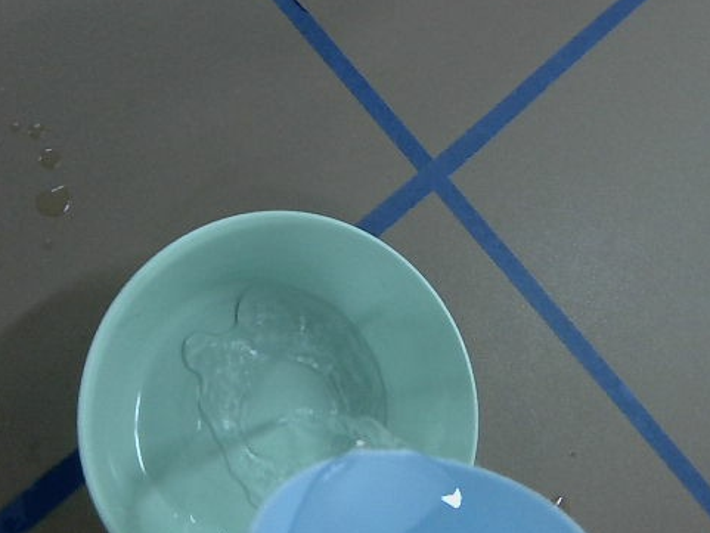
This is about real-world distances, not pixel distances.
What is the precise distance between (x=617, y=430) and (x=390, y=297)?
0.424 feet

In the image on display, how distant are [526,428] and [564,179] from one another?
0.385 ft

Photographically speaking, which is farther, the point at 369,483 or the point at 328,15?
the point at 328,15

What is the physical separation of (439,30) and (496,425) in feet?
0.587

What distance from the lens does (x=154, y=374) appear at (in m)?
0.223

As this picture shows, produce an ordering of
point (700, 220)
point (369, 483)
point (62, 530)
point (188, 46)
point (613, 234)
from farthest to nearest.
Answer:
point (700, 220), point (613, 234), point (188, 46), point (62, 530), point (369, 483)

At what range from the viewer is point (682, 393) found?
0.307m

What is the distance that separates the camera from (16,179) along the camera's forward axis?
9.16 inches

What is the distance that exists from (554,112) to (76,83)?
0.696ft

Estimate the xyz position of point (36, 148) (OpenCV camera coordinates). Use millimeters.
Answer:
(-112, -41, 238)

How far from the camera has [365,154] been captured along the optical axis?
0.283m

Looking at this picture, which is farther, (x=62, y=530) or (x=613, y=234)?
(x=613, y=234)

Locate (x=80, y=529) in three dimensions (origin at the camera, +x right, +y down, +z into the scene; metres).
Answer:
(-0.085, 0.082, 0.211)

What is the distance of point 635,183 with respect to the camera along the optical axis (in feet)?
1.088

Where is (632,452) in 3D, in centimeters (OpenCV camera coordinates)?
(11.7, 7.9, 28.9)

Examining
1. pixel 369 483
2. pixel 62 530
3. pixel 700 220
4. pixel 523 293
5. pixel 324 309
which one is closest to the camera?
pixel 369 483

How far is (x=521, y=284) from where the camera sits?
29.3 cm

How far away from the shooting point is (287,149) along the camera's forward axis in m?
0.272

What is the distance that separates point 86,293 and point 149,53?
0.097 meters

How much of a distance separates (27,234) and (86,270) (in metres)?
0.023

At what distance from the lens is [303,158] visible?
0.273 meters

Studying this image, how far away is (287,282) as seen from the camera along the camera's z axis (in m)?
0.237
